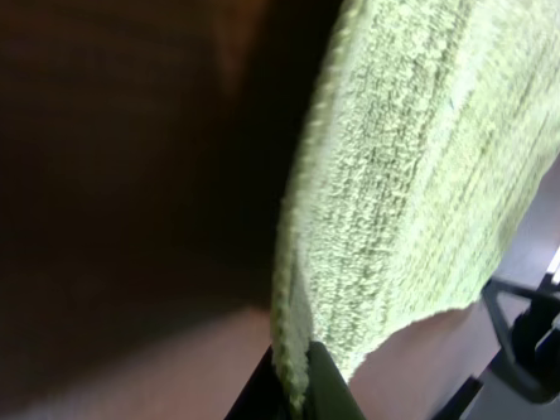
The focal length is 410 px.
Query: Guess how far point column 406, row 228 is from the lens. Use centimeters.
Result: 15.7 centimetres
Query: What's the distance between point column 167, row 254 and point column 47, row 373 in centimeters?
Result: 2.8 centimetres
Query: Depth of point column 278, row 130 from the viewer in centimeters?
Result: 8.8 centimetres
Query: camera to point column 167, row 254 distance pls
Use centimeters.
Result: 7.9 centimetres
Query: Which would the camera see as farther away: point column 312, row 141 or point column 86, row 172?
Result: point column 312, row 141
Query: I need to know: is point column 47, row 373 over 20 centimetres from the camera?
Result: no
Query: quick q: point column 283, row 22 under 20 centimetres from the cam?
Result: yes
